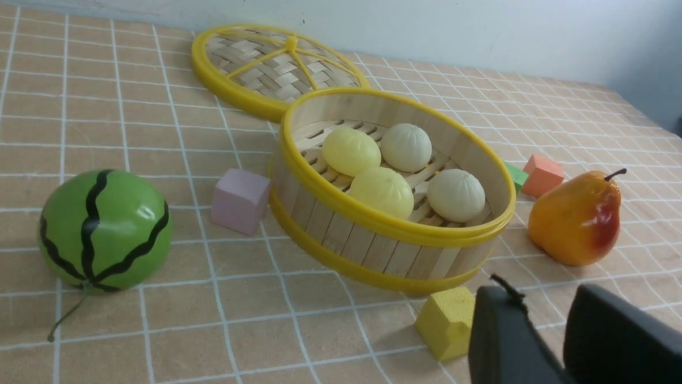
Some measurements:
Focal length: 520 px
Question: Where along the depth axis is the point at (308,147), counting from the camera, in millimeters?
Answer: 488 millimeters

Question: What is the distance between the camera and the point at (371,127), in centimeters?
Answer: 56.0 centimeters

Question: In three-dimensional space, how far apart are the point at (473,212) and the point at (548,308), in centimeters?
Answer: 10.5 centimeters

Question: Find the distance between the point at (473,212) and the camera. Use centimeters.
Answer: 44.7 centimeters

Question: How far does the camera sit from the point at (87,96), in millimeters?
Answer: 499 millimeters

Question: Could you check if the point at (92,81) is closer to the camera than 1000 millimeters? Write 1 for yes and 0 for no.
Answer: 1

